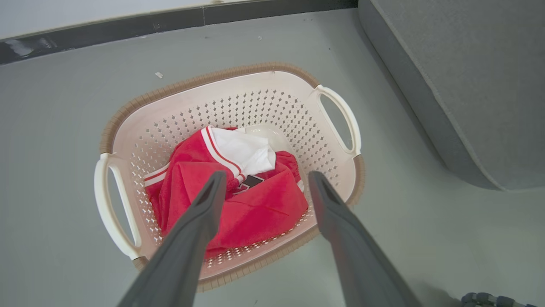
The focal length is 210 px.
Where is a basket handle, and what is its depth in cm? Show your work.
Position in the image: (108, 161)
Edges: (104, 153), (125, 254)
Size in the image = √((125 − 104)² + (254 − 153)²) = 103 px
Actual size ≈ 10.4 cm
Distance = focal length × actual size ÷ size in the image = 210 × 10.4 ÷ 103 = 21.2 cm
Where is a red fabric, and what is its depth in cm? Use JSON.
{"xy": [265, 207], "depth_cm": 26.5}
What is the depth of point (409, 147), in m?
0.486
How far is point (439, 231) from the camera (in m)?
0.429
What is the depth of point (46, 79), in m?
0.367
